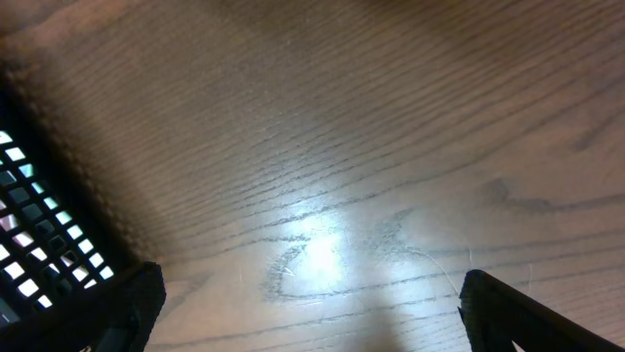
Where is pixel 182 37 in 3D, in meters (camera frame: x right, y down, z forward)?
(-0.076, -0.082, 0.188)

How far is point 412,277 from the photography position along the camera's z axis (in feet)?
0.740

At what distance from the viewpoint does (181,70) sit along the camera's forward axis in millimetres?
195

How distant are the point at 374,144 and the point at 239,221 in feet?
0.356

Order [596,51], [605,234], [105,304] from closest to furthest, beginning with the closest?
[105,304]
[596,51]
[605,234]

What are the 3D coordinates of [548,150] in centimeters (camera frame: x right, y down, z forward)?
(14.1, -1.4, 18.5)

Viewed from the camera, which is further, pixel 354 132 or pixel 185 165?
pixel 185 165

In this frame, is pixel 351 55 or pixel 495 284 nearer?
pixel 495 284

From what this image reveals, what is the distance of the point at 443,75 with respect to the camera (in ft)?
0.585

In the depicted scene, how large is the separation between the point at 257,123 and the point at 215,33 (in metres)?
0.057

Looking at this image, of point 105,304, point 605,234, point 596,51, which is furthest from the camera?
point 605,234

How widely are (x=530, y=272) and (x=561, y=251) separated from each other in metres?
0.023

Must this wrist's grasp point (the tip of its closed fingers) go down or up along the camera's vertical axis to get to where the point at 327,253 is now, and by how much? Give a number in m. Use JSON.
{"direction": "down", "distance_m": 0.022}

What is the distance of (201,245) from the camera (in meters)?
0.238

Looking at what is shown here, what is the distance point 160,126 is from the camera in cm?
20.9

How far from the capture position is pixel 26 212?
193mm

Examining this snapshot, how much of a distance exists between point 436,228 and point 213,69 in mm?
175

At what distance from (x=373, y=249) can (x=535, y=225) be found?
0.104m

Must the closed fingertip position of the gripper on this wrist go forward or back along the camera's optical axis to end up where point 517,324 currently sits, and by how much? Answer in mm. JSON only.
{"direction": "back", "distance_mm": 24}

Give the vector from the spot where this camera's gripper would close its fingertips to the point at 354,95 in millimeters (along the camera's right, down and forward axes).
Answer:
(27, -82, 93)

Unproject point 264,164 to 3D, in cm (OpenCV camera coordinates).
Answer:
(-3.0, -0.6, 21.0)

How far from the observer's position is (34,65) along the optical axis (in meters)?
0.205

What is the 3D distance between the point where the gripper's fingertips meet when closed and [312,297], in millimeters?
159

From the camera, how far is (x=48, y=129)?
21.9 cm

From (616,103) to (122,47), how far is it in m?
0.288

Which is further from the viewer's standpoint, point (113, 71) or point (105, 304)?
point (113, 71)

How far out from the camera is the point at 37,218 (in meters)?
0.197
